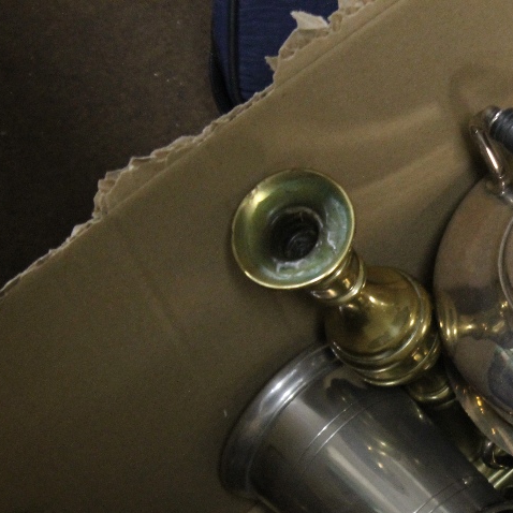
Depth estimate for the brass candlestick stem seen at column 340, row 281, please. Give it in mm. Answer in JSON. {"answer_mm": 849}
